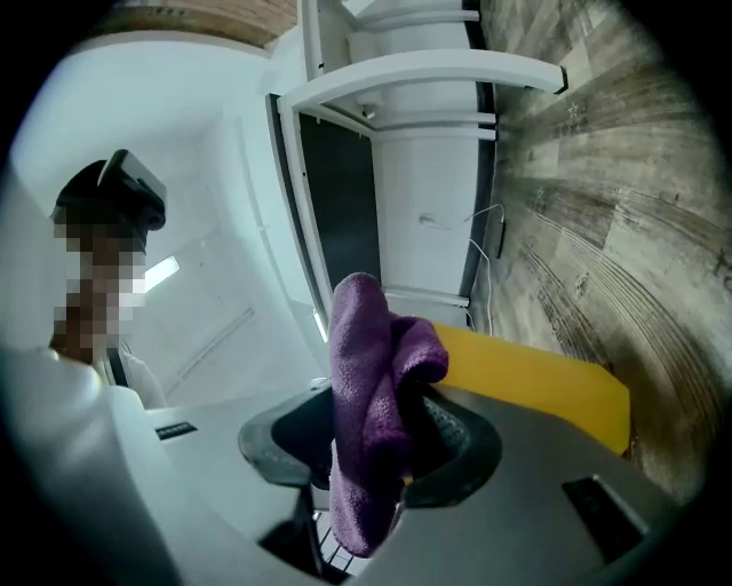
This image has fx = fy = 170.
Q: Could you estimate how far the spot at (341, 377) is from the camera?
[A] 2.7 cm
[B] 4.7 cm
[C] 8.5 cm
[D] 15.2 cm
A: C
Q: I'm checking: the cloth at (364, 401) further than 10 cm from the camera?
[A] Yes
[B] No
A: B
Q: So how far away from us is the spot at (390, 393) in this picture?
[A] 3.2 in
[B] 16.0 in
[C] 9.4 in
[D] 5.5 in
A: A
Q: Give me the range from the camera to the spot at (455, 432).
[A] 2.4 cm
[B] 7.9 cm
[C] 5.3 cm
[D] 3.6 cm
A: C
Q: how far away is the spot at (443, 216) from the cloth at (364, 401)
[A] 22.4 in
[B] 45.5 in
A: B
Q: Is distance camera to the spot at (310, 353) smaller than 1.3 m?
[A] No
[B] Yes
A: A
